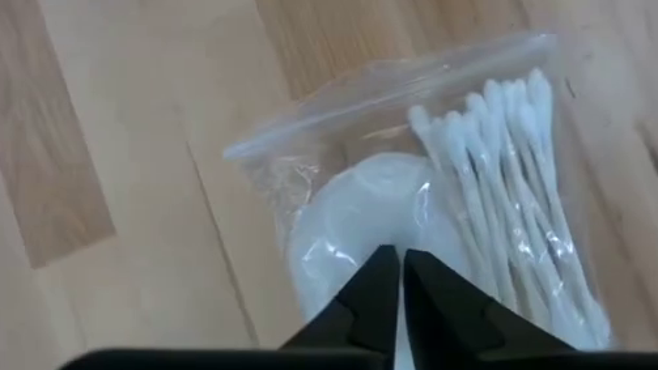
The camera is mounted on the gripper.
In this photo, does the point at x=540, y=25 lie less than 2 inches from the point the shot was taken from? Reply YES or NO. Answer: NO
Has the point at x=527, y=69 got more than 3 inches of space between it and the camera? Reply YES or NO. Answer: YES
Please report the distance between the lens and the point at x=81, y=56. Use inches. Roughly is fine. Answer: Around 7 inches.
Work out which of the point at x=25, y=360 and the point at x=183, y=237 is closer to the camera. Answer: I'd say the point at x=183, y=237.
